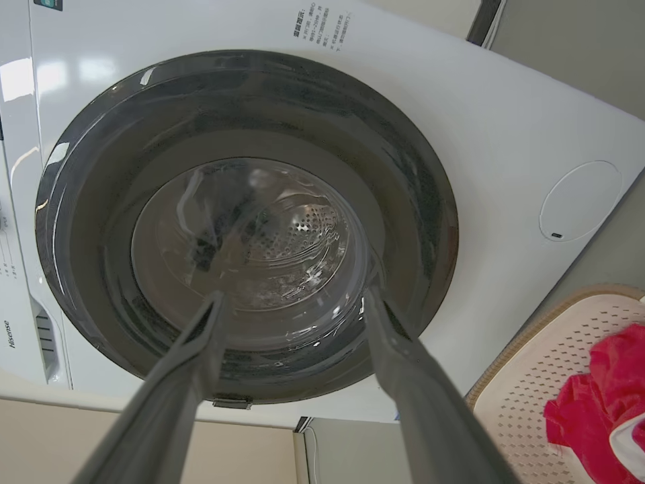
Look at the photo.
**Question:** How far off is point 368,145 from point 582,315? Measure in centimetres. Round it. Write numbers in words.
**Answer:** twenty-eight centimetres

**Question:** Based on this photo, what's the distance between point 549,330 and point 453,141? Measure in centimetres. Round it. Write numbers in words.
**Answer:** twenty-two centimetres

**Question:** Is point 582,315 or point 368,145 the nearer one?
**Answer:** point 368,145

**Question:** Depth of point 509,409 minus depth of point 453,141? Measure in centimetres. Round it. Write numbers in words.
**Answer:** nine centimetres

**Question:** Say which is more distant from the camera: point 247,132 or point 549,330.
**Answer:** point 549,330

